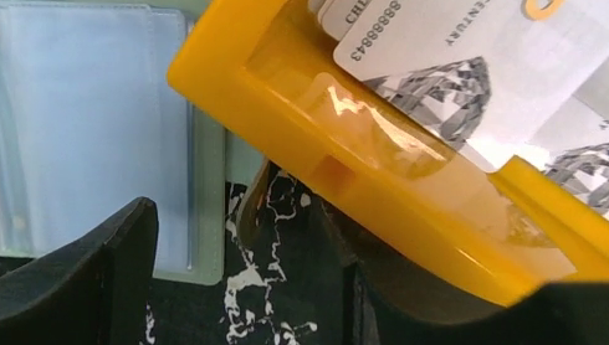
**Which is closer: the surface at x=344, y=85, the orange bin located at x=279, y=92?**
Going with the orange bin located at x=279, y=92.

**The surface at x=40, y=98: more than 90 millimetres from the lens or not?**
yes

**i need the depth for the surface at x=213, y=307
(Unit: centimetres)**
That's 20.7 centimetres.

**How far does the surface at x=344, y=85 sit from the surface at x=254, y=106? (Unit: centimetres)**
About 4.3 centimetres apart.

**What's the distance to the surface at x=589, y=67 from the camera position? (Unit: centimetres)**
The depth is 13.6 centimetres.

